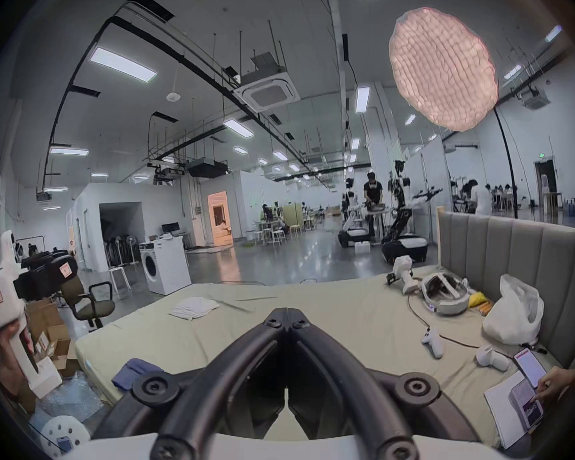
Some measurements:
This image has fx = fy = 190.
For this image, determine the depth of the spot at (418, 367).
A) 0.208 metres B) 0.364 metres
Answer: B
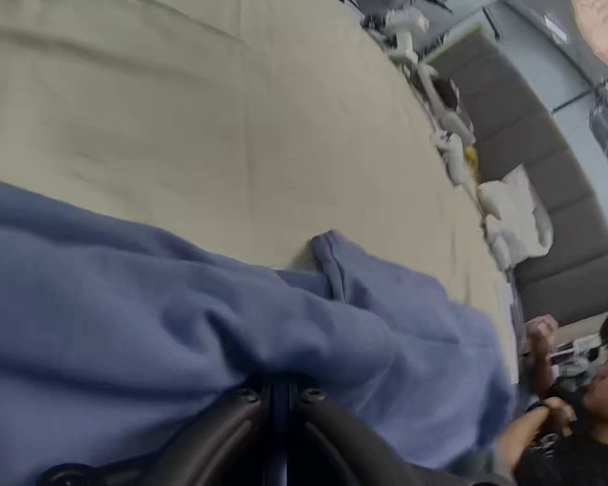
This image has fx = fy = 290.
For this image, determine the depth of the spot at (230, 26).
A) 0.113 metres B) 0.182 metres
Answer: B
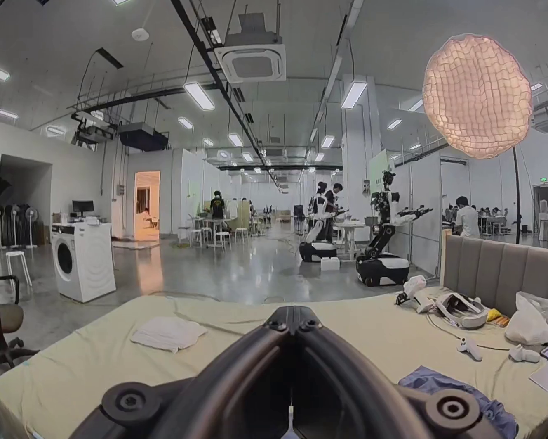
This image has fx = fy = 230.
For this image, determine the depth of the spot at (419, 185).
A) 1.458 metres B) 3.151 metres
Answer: B
